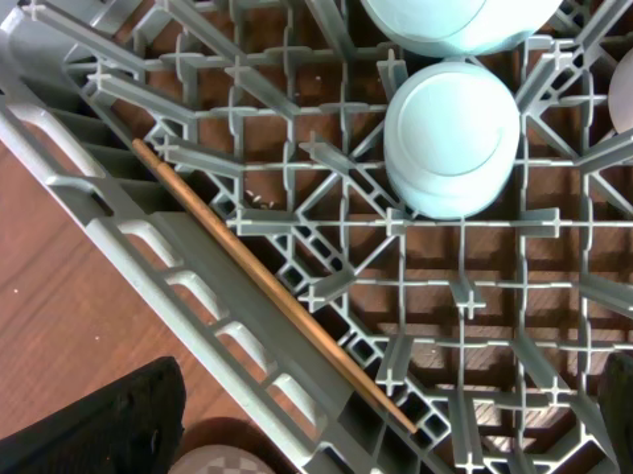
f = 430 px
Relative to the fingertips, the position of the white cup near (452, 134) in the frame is higher.
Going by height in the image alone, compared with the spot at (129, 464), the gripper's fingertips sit higher.
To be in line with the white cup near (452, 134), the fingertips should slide 2.9 centimeters right.
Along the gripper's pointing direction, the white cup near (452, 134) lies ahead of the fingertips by 10.8 centimeters.
